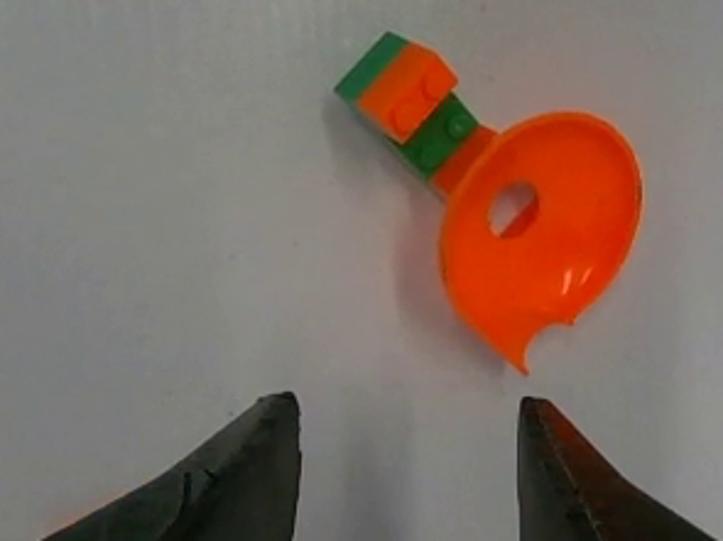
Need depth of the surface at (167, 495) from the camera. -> 10.3 cm
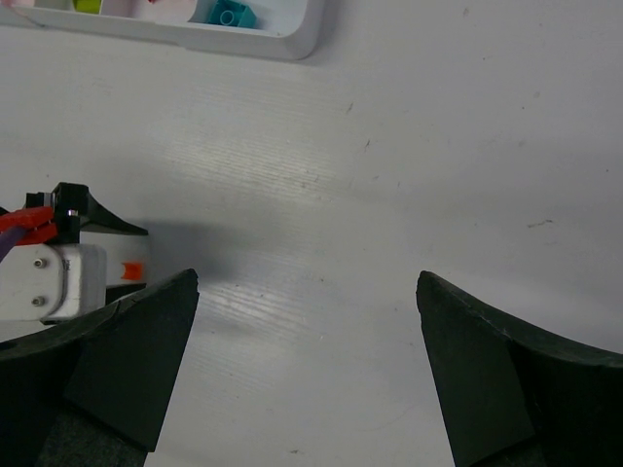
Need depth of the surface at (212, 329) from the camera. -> 36.1 cm
